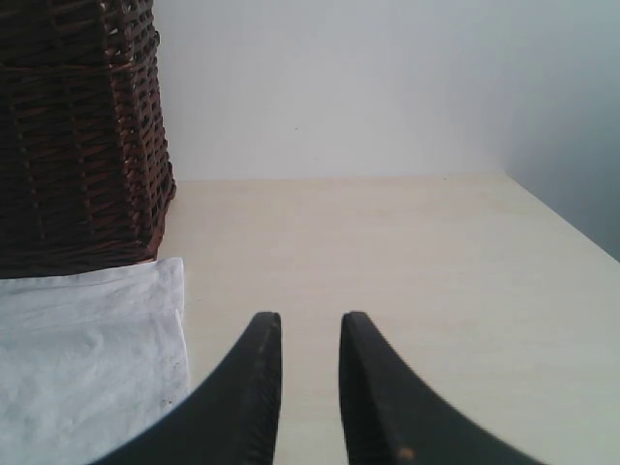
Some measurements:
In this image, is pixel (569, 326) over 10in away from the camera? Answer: yep
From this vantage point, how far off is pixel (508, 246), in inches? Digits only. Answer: 22.3
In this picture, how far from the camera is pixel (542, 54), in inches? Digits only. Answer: 26.2
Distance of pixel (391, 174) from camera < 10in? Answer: nope
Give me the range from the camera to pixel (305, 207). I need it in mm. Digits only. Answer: 641
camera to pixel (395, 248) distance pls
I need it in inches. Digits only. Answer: 21.8
